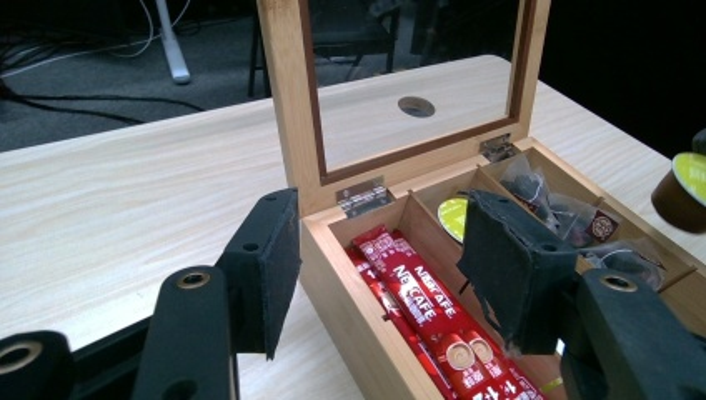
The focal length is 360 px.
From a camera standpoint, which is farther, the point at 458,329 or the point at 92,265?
the point at 92,265

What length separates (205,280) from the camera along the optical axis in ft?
0.225

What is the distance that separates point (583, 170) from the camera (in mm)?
425

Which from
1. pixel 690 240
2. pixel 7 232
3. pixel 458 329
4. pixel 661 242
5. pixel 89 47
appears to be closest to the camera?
pixel 458 329

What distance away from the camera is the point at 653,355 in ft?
0.168

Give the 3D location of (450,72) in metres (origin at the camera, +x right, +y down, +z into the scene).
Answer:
(0.072, -0.094, 0.266)

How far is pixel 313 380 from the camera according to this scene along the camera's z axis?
232 mm

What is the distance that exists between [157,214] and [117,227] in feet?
0.100

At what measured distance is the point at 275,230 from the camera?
0.273 feet

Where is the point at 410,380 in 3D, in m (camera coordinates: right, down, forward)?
(0.027, 0.084, 0.168)

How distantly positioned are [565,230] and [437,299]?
124mm

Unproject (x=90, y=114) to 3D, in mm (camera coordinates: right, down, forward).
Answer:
(-967, -317, 1322)

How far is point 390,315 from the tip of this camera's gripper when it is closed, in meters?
0.123

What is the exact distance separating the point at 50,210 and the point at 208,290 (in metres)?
0.317

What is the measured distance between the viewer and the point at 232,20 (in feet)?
6.653

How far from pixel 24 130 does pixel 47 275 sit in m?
1.348

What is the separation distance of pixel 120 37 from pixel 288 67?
167.9 cm

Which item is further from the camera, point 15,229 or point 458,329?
point 15,229

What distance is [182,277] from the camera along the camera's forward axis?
6.9cm

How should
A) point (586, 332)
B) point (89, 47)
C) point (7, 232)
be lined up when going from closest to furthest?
1. point (586, 332)
2. point (7, 232)
3. point (89, 47)

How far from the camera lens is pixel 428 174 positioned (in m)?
0.272

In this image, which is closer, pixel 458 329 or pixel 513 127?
pixel 458 329

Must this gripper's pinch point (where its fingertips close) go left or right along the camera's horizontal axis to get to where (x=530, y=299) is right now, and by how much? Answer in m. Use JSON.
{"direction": "right", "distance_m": 0.027}

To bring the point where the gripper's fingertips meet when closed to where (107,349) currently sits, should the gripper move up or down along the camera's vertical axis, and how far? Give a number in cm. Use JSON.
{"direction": "down", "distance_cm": 1.8}

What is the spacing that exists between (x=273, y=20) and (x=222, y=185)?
0.637ft

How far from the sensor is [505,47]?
0.287 meters

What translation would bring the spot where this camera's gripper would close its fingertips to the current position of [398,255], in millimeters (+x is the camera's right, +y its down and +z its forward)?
(21, 30, 127)
